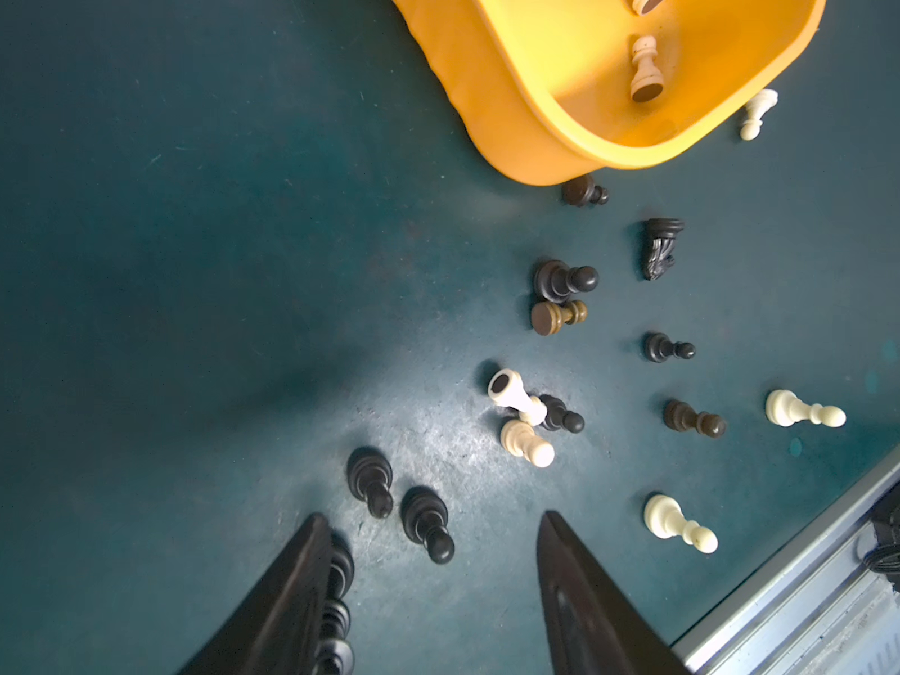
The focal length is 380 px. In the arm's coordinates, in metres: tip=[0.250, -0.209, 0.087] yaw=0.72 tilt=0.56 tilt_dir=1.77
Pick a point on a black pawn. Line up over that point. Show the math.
Black pawn: pixel (367, 467)
Where the gripper would land: (382, 454)
Gap right in the image: about -0.008 m
Gap up in the image: about -0.004 m
Image right, in the arm's axes = (cos(yaw), sin(yaw)) = (cos(0.72), sin(0.72)) = (0.752, 0.659)
Image up, in the arm's axes = (-sin(yaw), cos(yaw)) = (-0.659, 0.752)
Move = gap right * image right + gap up * image up = -0.008 * (0.752, 0.659) + (-0.004) * (-0.659, 0.752) = (-0.003, -0.008) m
Target = tip + move = (0.250, -0.209) + (-0.003, -0.008) = (0.247, -0.217) m
Length of the move = sqrt((-0.003)^2 + (-0.008)^2) = 0.009 m
Lined up before the move (within 0.02 m)? 0.009 < 0.02, so yes
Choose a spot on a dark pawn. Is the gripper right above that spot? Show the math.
Dark pawn: pixel (423, 507)
Where the gripper would land: (382, 454)
Gap right in the image: about 0.017 m
Gap up in the image: about -0.023 m
Image right, in the arm's axes = (cos(yaw), sin(yaw)) = (cos(0.72), sin(0.72)) = (0.752, 0.659)
Image up, in the arm's axes = (-sin(yaw), cos(yaw)) = (-0.659, 0.752)
Move = gap right * image right + gap up * image up = 0.017 * (0.752, 0.659) + (-0.023) * (-0.659, 0.752) = (0.028, -0.006) m
Target = tip + move = (0.250, -0.209) + (0.028, -0.006) = (0.278, -0.215) m
Length of the move = sqrt(0.028^2 + (-0.006)^2) = 0.029 m
Lined up (within 0.02 m)? 0.029 >= 0.02, so no
